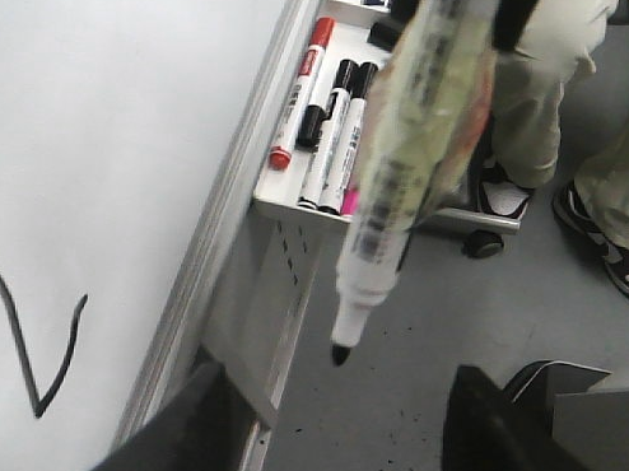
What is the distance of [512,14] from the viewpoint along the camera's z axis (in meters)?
0.118

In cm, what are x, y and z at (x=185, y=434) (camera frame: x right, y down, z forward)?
(-1.7, 2.7, 8.6)

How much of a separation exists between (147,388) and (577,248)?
42.35 inches

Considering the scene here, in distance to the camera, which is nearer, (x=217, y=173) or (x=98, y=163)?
(x=98, y=163)

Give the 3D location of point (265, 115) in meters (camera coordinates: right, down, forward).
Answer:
(-0.024, -0.058, 0.305)

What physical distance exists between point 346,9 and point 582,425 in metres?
0.570

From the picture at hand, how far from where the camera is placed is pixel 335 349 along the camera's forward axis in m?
0.156

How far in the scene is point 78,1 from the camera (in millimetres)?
235

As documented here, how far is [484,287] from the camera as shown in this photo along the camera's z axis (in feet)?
3.760

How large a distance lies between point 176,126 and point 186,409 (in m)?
0.193

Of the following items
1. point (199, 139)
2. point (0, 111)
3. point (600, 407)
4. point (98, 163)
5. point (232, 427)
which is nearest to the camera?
point (232, 427)

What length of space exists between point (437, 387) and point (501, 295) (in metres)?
0.209

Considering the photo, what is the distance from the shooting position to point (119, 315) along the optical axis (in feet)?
0.790

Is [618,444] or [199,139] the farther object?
[618,444]

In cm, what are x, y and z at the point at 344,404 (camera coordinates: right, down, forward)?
(5.1, 28.6, 106.8)

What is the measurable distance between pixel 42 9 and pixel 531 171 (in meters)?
0.990

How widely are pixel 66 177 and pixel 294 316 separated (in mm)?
482

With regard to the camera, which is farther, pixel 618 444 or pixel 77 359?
pixel 618 444

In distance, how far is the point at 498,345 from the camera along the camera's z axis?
1096 millimetres

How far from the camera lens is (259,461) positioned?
631 mm

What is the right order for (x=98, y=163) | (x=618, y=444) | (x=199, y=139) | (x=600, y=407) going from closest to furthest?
(x=98, y=163)
(x=199, y=139)
(x=618, y=444)
(x=600, y=407)

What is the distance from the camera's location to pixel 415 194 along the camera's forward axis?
5.12 inches

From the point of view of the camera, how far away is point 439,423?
1044mm
